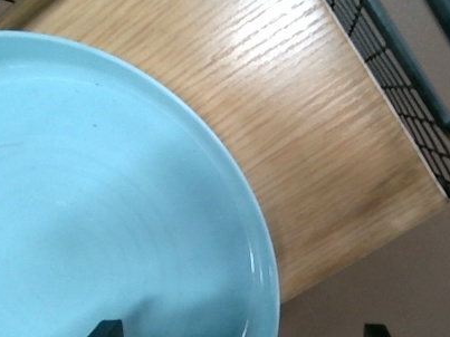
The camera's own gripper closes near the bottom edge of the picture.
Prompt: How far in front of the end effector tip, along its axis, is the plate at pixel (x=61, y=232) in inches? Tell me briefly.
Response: The plate at pixel (x=61, y=232): 0.5 inches.

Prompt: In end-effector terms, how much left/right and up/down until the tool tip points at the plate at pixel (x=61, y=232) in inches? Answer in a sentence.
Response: Move 3.0 inches to the left and 1.4 inches up.

